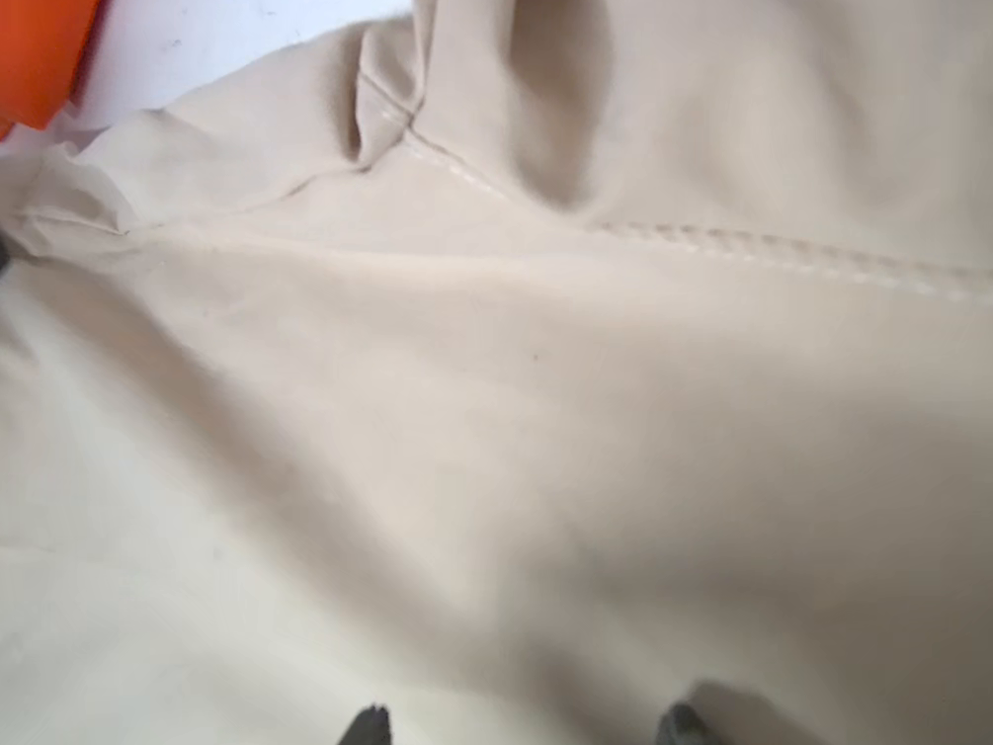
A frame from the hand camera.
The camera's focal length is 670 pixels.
**Which lateral direction should the end effector move to get clear of the beige cloth seen at (710, 394)?**
Left.

**Which vertical direction in the frame moves the gripper away from the beige cloth seen at (710, 394)?**
Down.

